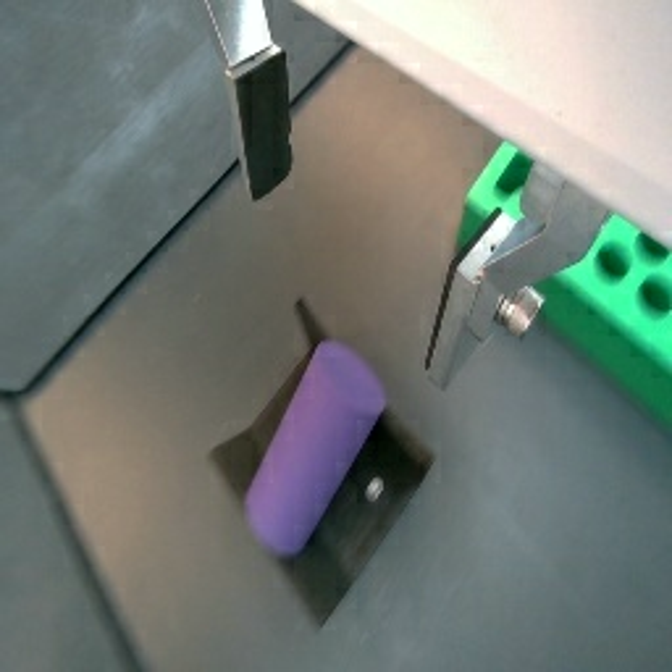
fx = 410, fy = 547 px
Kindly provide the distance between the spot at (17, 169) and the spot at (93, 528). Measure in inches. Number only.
9.3
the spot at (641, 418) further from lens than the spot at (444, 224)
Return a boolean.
false
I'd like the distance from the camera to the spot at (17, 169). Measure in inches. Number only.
13.6
